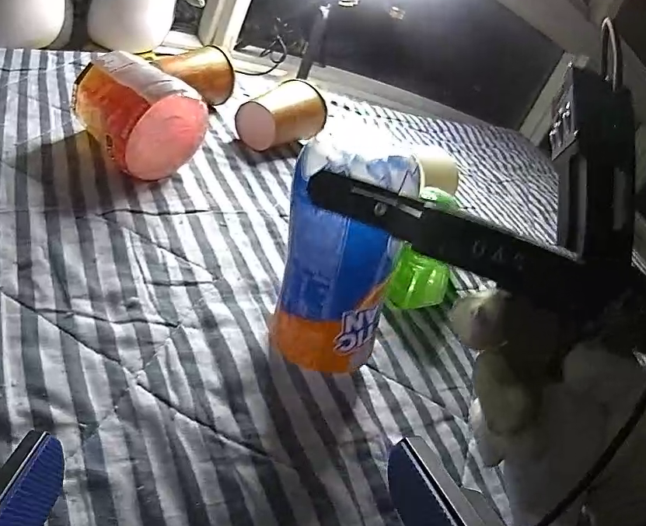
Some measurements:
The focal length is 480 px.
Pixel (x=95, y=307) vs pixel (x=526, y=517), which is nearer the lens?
pixel (x=526, y=517)
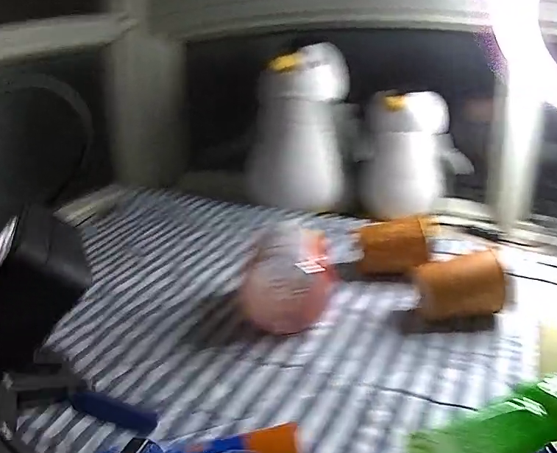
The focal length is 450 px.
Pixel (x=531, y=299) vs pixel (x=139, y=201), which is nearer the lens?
pixel (x=531, y=299)
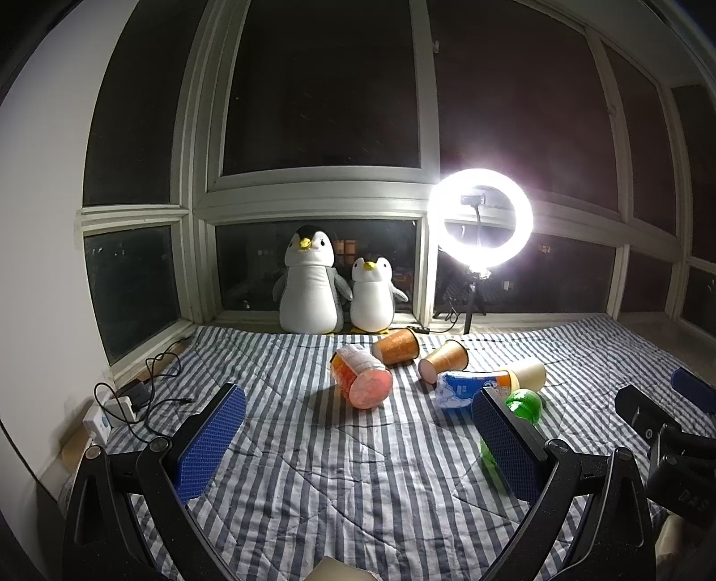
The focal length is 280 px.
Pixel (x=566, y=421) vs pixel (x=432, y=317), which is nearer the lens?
pixel (x=566, y=421)
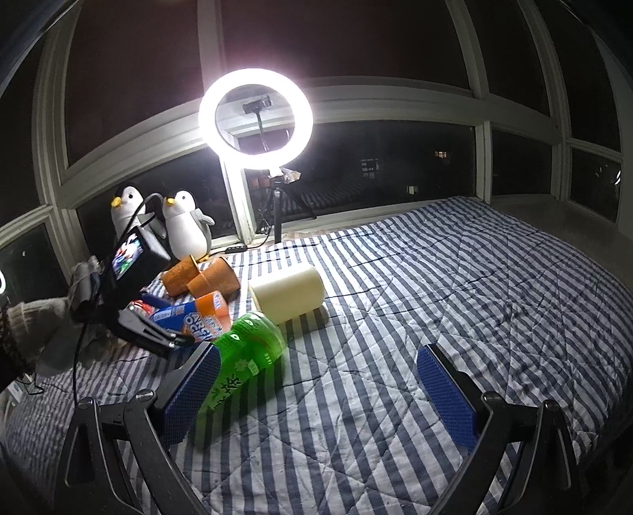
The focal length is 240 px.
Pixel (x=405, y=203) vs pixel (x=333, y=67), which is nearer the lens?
pixel (x=333, y=67)
